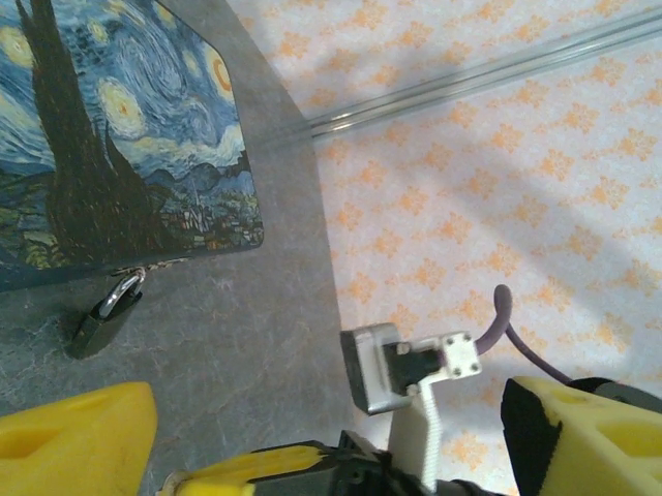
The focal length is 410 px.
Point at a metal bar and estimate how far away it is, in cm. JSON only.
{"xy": [637, 28], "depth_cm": 67.6}
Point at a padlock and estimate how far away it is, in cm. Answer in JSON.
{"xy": [101, 324], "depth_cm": 18.4}
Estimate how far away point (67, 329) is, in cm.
19.7
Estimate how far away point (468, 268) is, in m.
0.696
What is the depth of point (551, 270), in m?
0.655
